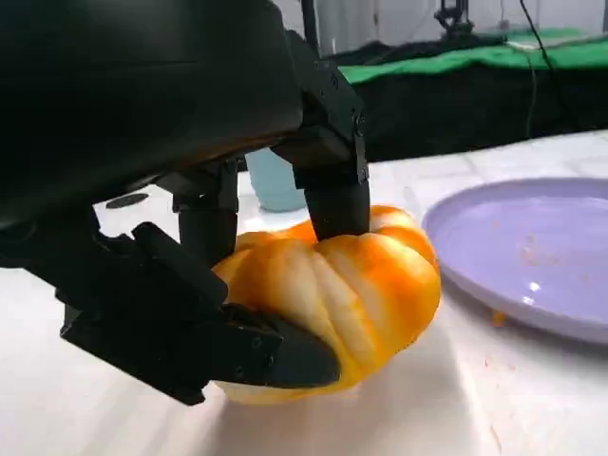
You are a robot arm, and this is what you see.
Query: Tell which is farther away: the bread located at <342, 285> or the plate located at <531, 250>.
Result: It's the plate.
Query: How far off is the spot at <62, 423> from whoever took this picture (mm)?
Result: 181 mm.
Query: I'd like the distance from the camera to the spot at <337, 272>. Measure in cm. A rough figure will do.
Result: Depth: 13 cm.
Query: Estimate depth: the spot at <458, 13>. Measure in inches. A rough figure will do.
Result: I'd say 51 in.
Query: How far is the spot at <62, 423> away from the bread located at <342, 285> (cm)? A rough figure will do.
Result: About 16 cm apart.
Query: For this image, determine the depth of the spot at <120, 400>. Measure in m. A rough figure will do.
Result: It's roughly 0.19 m from the lens.
